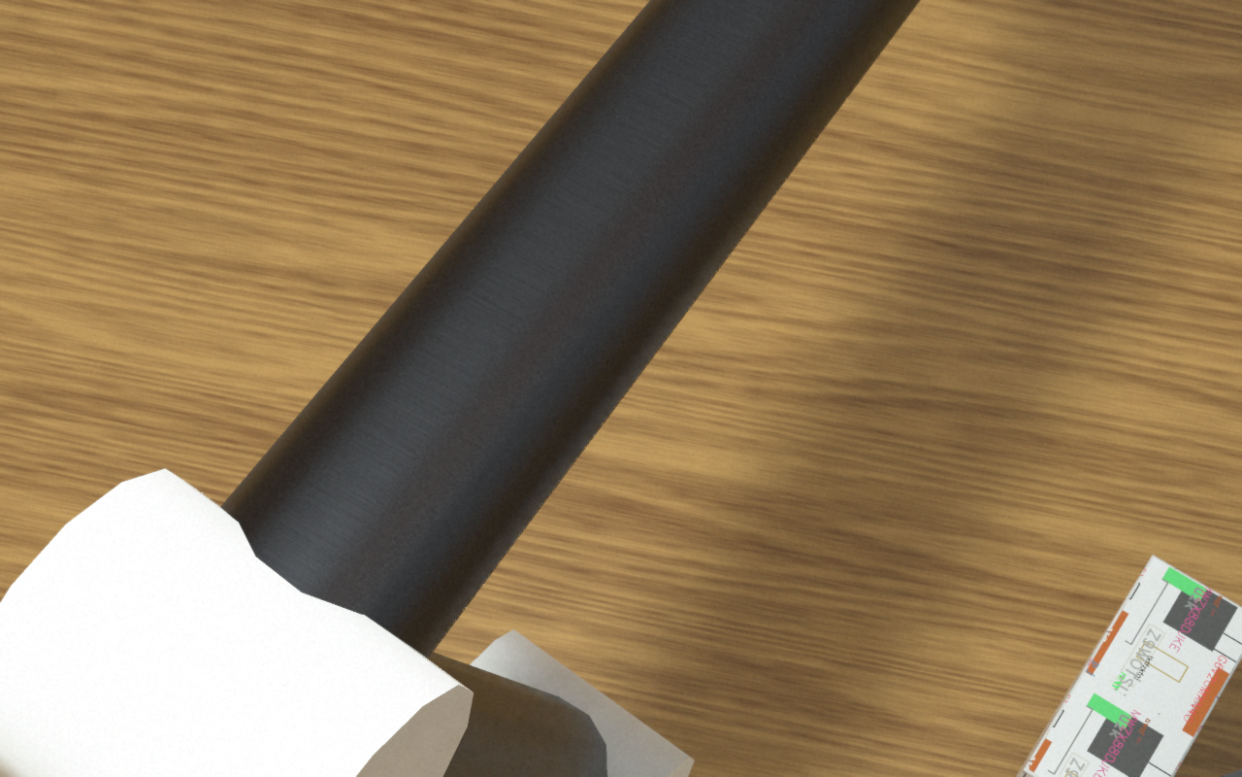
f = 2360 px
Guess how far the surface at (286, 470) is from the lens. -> Roughly 446 mm
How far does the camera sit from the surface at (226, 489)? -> Roughly 981 mm
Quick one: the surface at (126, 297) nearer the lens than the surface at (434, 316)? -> No
